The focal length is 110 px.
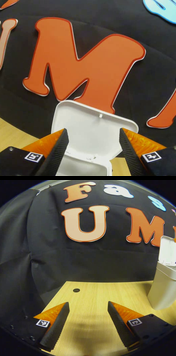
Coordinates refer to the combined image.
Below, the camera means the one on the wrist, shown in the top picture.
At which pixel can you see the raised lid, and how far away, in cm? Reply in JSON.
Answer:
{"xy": [93, 131], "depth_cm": 20.7}

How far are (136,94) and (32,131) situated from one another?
508 mm

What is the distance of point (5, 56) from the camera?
12.13 inches

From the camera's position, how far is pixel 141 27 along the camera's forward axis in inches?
9.18

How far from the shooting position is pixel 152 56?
25.7 centimetres

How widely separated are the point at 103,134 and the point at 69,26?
12.57 inches

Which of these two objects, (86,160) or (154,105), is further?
(154,105)

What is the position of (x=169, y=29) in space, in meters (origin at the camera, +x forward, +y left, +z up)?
(0.216, -0.257, 0.210)

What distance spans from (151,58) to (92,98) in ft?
0.725

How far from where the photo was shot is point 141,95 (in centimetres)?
30.3

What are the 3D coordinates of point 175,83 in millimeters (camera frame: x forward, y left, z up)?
(274, -296, 14)

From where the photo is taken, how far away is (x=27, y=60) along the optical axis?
301 mm

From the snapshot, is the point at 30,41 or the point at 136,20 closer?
the point at 136,20

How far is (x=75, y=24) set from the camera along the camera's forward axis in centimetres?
24.9

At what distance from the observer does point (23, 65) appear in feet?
1.017

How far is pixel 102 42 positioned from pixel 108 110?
0.745 feet

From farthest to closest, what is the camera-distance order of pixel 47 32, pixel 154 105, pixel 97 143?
pixel 154 105 > pixel 47 32 > pixel 97 143

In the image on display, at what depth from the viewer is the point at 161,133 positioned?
1.189 feet
